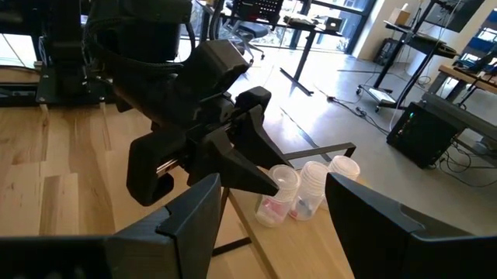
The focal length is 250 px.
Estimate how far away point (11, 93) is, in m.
0.51
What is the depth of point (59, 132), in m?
0.49
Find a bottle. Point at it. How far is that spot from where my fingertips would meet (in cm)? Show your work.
Where the fingertips would meet: at (277, 182), depth ~ 10.9 cm
Bottle: at (275, 204), depth ~ 24.2 cm
Ahead = object depth - fingertip depth = 24.2 - 10.9 = 13.3 cm
Right of the fingertips ~ 1.0 cm
Down from the fingertips ~ 4.4 cm
Distance = sqrt(ahead**2 + right**2 + down**2) = sqrt(13.3**2 + 1.0**2 + 4.4**2) = 14.0 cm
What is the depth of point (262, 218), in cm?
25.9
